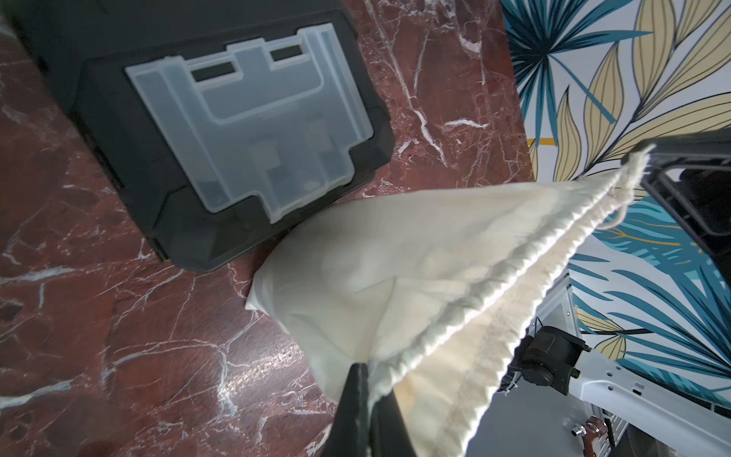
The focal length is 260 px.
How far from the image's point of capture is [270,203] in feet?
0.554

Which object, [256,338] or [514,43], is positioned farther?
[514,43]

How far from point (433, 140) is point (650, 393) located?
45.9cm

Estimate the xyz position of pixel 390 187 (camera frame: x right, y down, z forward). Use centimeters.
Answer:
(4.1, -6.4, 43.1)

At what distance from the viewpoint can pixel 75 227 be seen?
0.837 ft

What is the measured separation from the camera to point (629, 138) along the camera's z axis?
1.661 ft

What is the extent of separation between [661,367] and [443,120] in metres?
0.726

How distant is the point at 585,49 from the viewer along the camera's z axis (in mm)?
518

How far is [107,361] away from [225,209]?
0.827ft

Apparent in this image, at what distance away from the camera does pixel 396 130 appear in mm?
438

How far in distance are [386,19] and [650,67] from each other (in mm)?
475

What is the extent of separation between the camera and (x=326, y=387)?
127 millimetres

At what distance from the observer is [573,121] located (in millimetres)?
573

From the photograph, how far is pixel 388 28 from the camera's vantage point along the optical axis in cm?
43.1

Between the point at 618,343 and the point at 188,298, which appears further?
the point at 618,343

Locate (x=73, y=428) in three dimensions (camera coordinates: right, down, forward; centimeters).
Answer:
(-28.6, 18.3, 25.3)

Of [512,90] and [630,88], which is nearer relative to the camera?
[630,88]
